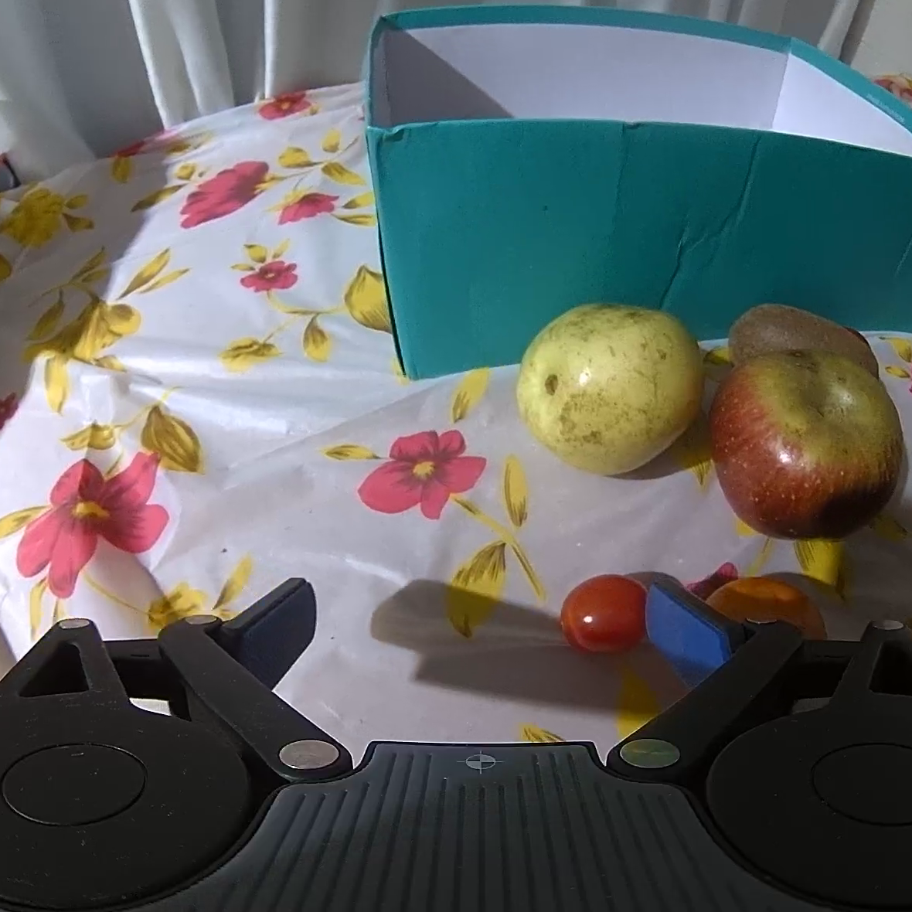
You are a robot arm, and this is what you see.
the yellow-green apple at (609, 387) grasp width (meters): 0.06
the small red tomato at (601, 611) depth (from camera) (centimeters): 16
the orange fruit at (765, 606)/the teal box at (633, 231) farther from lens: teal box
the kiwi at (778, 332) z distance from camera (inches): 8
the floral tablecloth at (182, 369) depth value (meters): 0.25
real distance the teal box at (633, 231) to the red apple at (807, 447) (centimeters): 9
